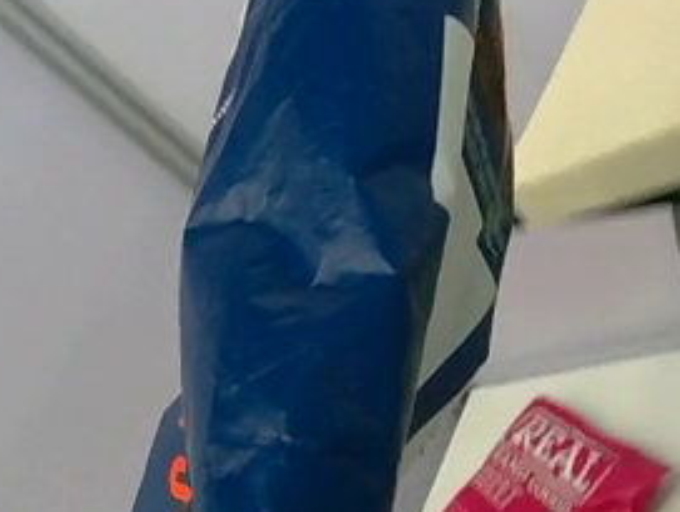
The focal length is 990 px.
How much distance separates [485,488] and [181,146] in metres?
0.431

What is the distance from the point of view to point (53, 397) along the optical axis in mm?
844

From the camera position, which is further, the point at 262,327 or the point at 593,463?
the point at 593,463

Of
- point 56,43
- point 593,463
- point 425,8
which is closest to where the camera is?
point 425,8

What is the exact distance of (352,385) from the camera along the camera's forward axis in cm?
9.5

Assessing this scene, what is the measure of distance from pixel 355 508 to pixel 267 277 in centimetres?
2.4

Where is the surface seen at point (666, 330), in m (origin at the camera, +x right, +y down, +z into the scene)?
(0.294, 0.068, 0.899)

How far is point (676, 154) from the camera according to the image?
309 millimetres

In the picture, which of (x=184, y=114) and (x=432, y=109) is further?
(x=184, y=114)

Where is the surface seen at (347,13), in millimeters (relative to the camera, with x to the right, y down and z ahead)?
(1, -27, 114)

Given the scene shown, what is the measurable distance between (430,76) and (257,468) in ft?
0.160

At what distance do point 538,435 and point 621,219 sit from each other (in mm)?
211

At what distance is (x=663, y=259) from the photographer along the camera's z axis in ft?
2.735

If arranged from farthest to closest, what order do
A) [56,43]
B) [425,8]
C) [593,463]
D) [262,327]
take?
[56,43], [593,463], [425,8], [262,327]

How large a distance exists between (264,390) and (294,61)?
37 mm

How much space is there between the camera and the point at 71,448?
2.761 feet

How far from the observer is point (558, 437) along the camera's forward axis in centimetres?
87.3

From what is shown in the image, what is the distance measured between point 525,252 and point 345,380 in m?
0.820

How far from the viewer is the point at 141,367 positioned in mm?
903

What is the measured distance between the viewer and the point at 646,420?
86.6 cm

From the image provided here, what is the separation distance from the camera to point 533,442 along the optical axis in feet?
2.918

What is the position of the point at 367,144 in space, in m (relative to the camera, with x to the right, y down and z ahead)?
(0.003, -0.011, 0.106)

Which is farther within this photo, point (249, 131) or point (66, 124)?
point (66, 124)
